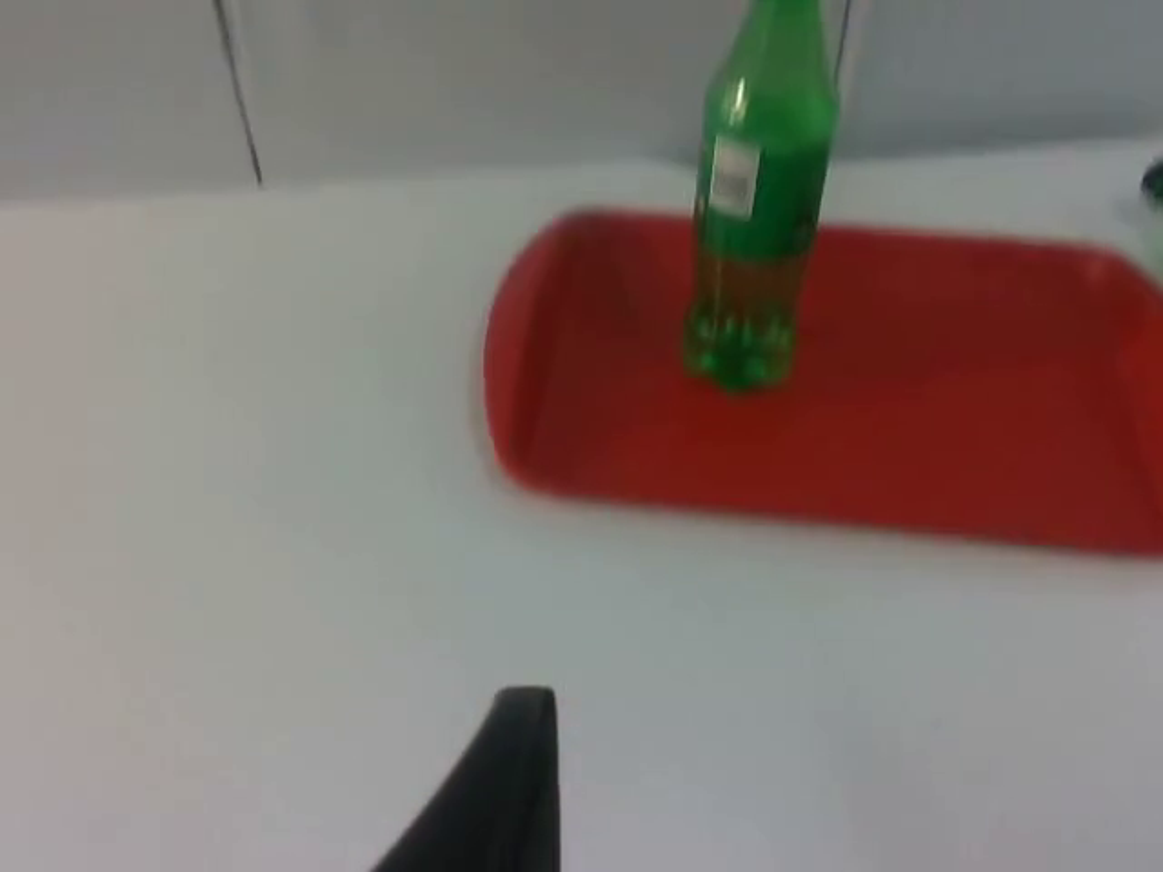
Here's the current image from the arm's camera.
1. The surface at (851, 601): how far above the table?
About 0.0 centimeters
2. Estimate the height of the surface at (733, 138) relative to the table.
About 15.2 centimeters
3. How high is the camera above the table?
About 39.8 centimeters
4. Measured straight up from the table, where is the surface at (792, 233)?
About 10.5 centimeters
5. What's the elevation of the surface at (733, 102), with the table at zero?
About 16.5 centimeters
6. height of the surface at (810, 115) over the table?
About 16.2 centimeters
